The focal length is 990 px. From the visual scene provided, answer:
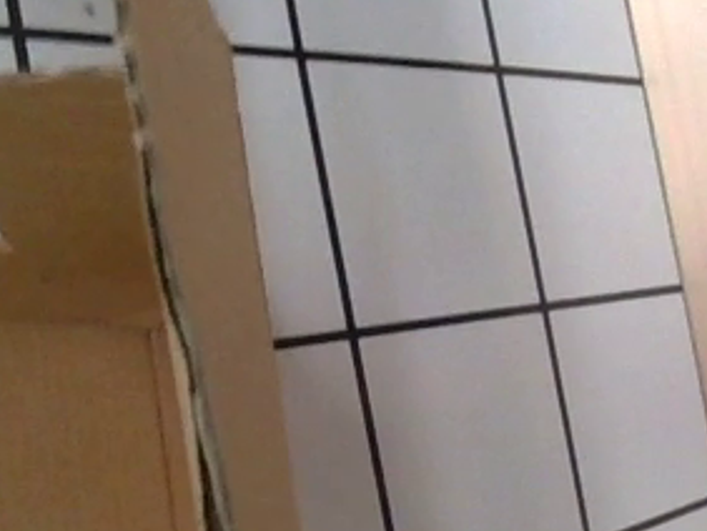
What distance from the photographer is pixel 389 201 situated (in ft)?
1.21

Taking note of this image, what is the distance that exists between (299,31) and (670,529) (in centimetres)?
26.3

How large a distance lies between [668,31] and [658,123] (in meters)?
0.04

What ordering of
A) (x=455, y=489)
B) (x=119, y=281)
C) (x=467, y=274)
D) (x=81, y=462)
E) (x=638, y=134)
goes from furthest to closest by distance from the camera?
1. (x=638, y=134)
2. (x=467, y=274)
3. (x=455, y=489)
4. (x=81, y=462)
5. (x=119, y=281)

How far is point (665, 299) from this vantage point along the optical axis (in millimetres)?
456

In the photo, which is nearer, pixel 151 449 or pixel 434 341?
pixel 151 449

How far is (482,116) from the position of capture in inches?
16.03

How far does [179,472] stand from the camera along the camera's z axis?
0.29m

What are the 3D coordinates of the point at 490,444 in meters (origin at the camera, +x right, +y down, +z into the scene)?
(0.052, 0.068, 0.372)

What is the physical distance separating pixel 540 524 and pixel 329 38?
0.656 ft

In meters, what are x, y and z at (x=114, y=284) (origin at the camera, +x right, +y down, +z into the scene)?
(-0.060, 0.005, 0.250)

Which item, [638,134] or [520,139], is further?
[638,134]

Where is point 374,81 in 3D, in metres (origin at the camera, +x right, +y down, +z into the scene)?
(0.008, -0.067, 0.376)

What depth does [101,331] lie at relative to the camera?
0.28m

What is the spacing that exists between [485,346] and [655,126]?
6.45 inches

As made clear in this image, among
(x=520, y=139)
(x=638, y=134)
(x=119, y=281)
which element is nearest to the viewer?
(x=119, y=281)

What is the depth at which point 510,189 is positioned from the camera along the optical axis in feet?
1.34

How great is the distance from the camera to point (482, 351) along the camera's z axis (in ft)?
1.25

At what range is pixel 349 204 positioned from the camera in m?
0.36

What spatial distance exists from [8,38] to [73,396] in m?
0.10

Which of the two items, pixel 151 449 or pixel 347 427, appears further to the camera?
pixel 347 427

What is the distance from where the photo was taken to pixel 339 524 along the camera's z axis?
0.32 metres

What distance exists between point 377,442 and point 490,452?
5.4 centimetres
